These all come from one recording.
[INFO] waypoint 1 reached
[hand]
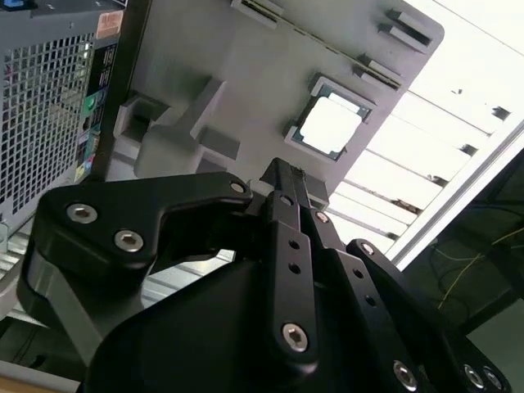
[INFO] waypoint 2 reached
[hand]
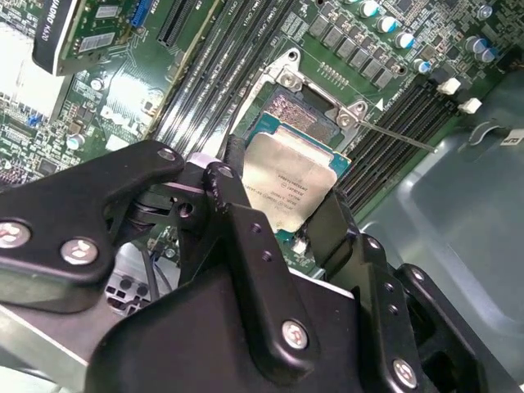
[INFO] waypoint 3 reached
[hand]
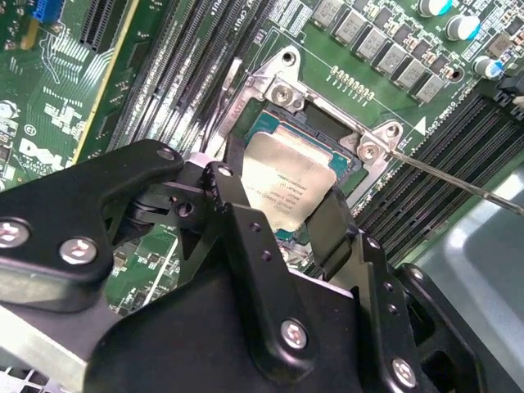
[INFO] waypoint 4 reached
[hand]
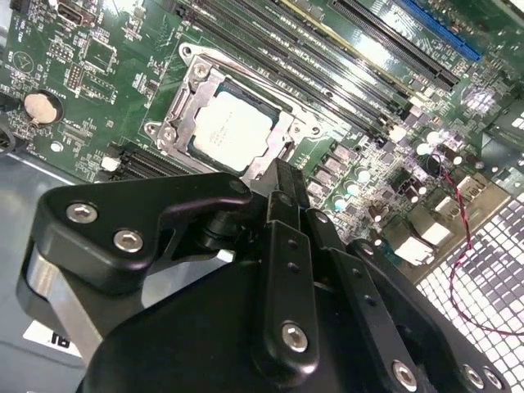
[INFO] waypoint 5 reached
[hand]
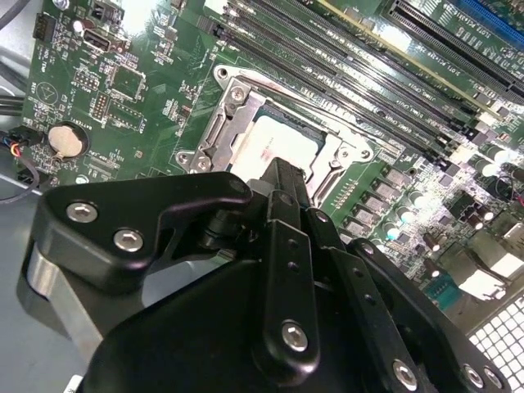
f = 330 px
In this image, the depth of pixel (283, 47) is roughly 17cm.
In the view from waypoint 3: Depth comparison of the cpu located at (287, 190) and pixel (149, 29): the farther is the cpu located at (287, 190).
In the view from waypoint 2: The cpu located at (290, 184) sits 14cm from the camera.
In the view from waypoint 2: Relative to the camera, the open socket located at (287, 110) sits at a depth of 21cm.
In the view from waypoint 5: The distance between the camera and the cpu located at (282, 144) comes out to 19cm.
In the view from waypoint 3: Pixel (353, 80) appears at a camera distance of 14cm.
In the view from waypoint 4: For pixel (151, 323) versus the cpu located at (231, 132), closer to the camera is pixel (151, 323).
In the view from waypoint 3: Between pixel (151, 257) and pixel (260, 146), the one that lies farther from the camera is pixel (151, 257).
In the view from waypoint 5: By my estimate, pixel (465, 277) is 20cm from the camera.
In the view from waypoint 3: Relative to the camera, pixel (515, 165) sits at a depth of 15cm.
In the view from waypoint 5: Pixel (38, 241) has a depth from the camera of 7cm.
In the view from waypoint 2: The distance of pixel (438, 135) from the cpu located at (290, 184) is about 14cm.
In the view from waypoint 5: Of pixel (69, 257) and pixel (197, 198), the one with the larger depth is pixel (197, 198).
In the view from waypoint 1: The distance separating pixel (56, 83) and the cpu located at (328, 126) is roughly 20cm.
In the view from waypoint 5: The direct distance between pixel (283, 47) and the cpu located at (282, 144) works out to 5cm.
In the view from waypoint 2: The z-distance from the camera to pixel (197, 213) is 11cm.
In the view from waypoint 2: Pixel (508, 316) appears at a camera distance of 14cm.
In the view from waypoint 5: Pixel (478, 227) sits 20cm from the camera.
